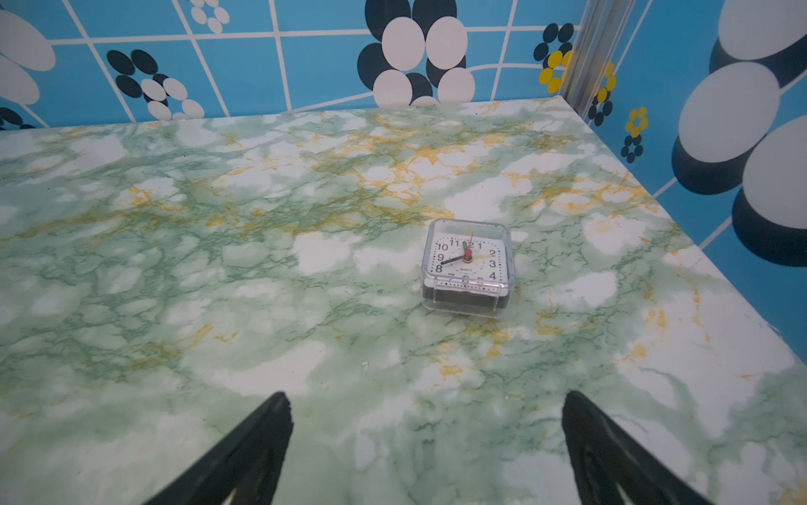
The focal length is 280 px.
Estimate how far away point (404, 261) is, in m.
0.22
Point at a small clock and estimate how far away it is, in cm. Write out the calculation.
Pixel: (466, 267)
Edge pixels: (422, 260), (515, 273)
Size in the image = √((515 − 422)² + (273 − 260)²) = 94 px
Real size ≈ 5.9 cm
Distance = focal length × real size ÷ size in the image = 280 × 5.9 ÷ 94 = 17.6 cm
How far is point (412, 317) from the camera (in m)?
0.19
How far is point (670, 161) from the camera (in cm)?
31.2
